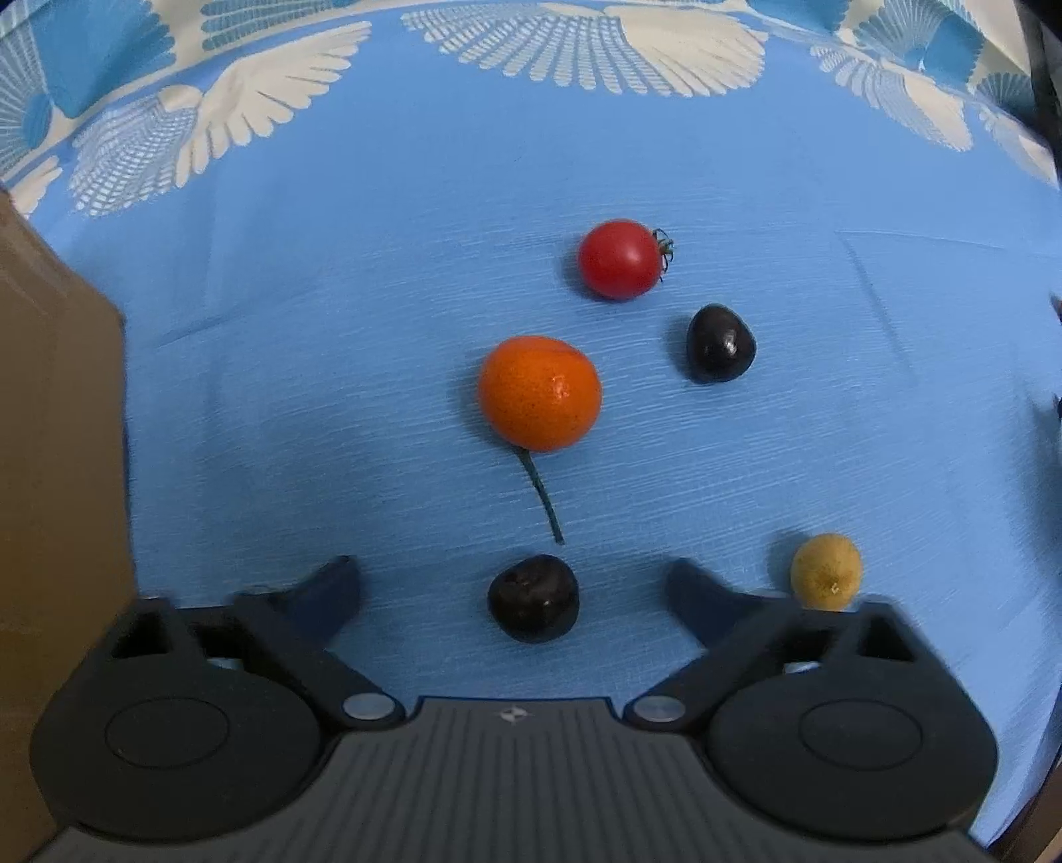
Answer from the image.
1. Suppose the yellow fruit @ (x=828, y=564) and the small orange fruit @ (x=539, y=388) swapped positions. From the camera's view, which side of the small orange fruit @ (x=539, y=388) would the yellow fruit @ (x=828, y=564) sit on, left or right?
left
2. If the yellow fruit @ (x=828, y=564) were shoved to the right across the picture, would it head toward the middle or the edge?
the edge
